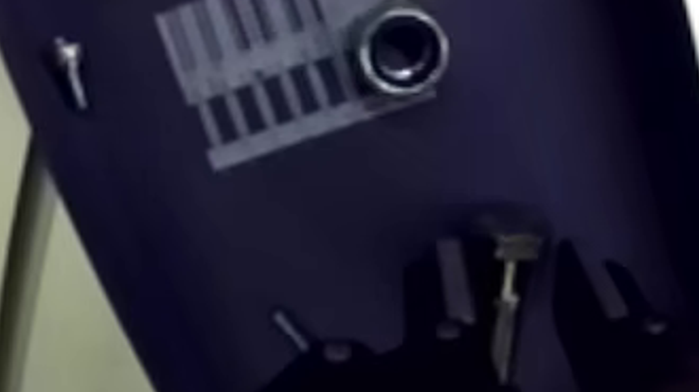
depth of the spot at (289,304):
0.19 meters
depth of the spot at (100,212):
0.16 meters
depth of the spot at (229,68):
0.17 meters
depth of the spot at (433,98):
0.17 meters
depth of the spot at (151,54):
0.17 meters
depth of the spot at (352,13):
0.17 meters
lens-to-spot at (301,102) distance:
0.17 meters
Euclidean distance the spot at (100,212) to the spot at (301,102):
0.05 meters
